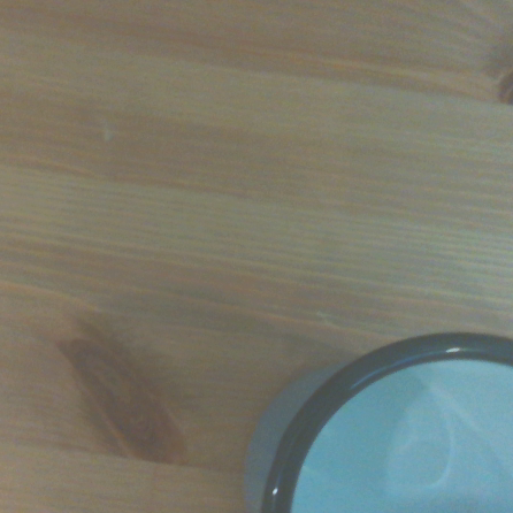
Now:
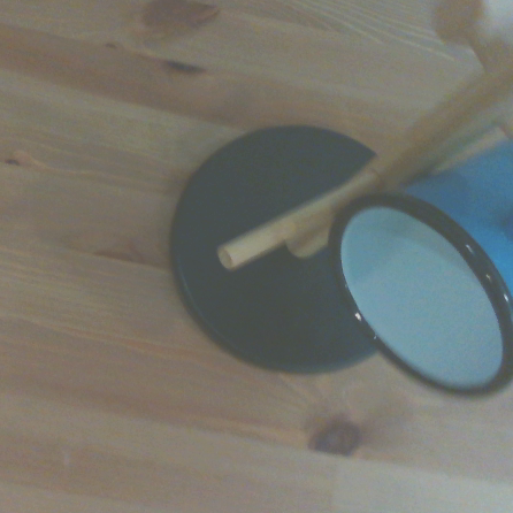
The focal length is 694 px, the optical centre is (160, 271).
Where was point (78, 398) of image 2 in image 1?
[121, 38]
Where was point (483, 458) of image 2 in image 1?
out of view
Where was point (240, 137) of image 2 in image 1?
out of view
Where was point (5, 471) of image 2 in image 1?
[11, 149]
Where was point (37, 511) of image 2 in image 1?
[65, 207]
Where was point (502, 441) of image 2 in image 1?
out of view
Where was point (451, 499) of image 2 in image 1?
out of view
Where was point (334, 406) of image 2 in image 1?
out of view
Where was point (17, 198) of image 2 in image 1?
out of view
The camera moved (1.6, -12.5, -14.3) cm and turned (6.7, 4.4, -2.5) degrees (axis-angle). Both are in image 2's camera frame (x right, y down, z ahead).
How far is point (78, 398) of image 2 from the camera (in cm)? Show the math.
In image 1: (121, 38)
Lens distortion: small
With the camera's turn undone = (121, 38) rotated by (-6.7, -4.4, 2.5) degrees = (77, 121)
Parallax in y = 121 - 398 = -277 px
Pixels from centre = 121 - 271 = -150 px
Depth = (focal length * move down - pixels from centre * move ahead) / parallax = (694 * (-12.5) - (-150) * (-14.3)) / (-277) = (-8675 - 2145) / (-277) = -10820 / (-277) = 39.1 cm
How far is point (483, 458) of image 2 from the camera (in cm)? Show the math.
In image 1: out of view, so can't triangulate
Depth ≈ 40.6 cm
